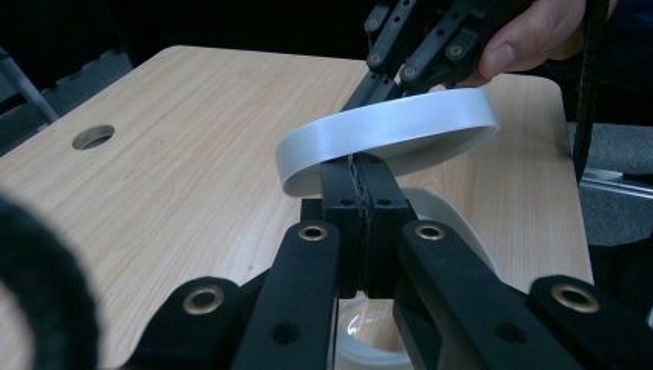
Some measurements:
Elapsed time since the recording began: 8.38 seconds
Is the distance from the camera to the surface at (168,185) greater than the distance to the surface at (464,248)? Yes.
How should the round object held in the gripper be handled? It should be gripped gently but firmly by its rim so that it neither slips nor bends.
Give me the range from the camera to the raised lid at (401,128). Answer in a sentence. Relative to the camera, the raised lid at (401,128) sits at a depth of 10.7 centimeters.
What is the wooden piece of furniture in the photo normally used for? Supporting objects or work
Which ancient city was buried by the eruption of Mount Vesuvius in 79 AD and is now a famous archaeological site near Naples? The ancient city was Pompeii.
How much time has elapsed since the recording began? The elapsed time since the recording began is 8.38 seconds.
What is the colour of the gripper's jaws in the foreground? Black
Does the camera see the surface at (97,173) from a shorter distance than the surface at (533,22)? No.
